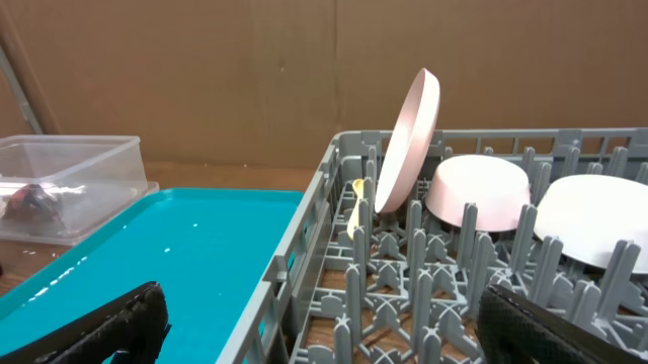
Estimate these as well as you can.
Input: Identify whichever of the surface at (34, 112) and the surface at (220, 329) lies farther from the camera.
Output: The surface at (34, 112).
Input: Is the surface at (448, 270) less than 79 centimetres out from the lens? Write 1 for yes and 0 for no.
Output: 1
Input: Say which is nearer to the lens: the surface at (602, 270) or the surface at (141, 231).
Output: The surface at (602, 270).
